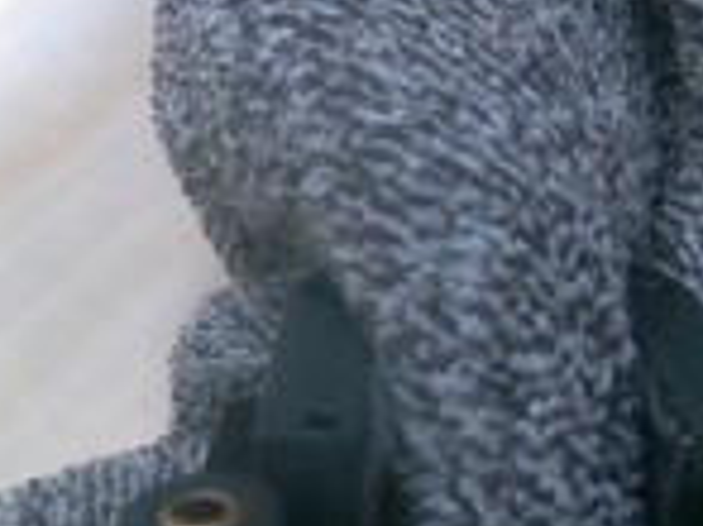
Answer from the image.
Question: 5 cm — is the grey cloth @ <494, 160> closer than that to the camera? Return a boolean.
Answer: False

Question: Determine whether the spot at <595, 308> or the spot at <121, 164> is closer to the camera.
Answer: The spot at <595, 308>.

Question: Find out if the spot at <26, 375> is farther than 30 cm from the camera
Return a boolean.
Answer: False

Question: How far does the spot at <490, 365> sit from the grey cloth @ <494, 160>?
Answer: 1.7 cm.

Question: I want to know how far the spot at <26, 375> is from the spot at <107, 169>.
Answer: 3.8 cm.

